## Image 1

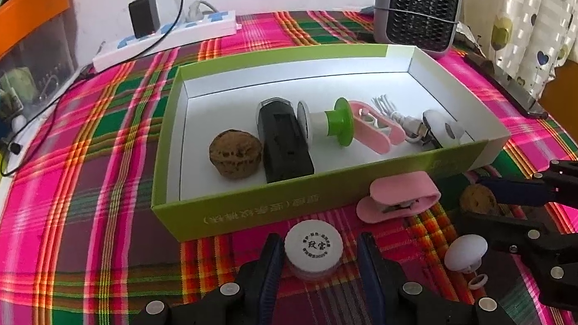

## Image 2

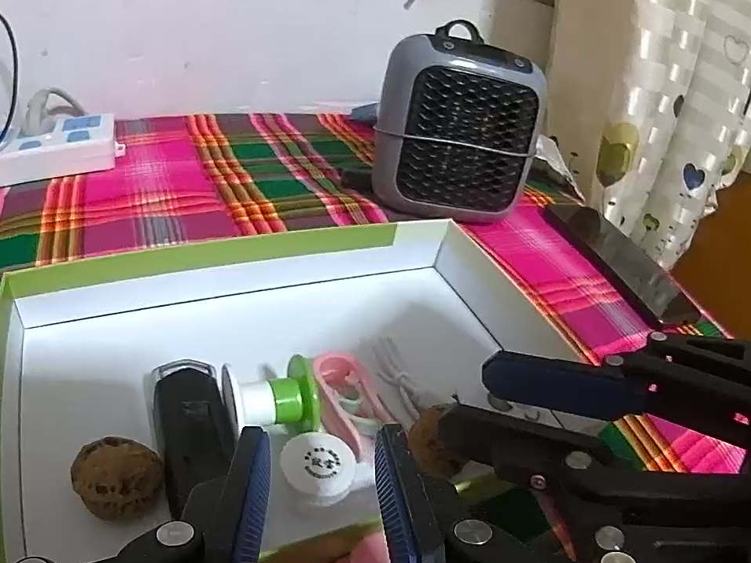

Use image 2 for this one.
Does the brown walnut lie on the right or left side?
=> left
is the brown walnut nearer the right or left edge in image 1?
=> right
